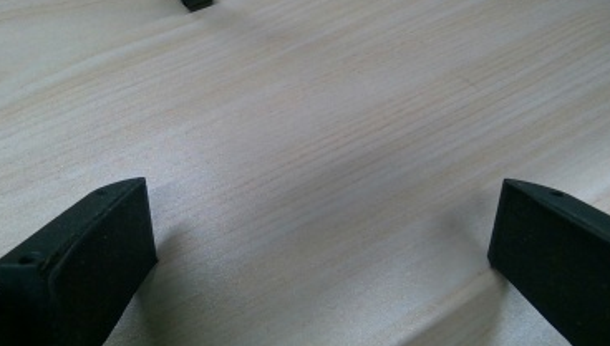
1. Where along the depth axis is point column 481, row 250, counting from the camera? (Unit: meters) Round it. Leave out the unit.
0.10
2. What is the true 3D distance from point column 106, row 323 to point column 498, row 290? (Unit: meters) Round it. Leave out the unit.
0.10
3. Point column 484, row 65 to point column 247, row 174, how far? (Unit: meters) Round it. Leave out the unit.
0.10
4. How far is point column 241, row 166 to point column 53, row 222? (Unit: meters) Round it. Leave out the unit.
0.06
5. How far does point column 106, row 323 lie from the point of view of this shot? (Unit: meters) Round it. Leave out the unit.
0.07
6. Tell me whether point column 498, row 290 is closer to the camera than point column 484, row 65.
yes
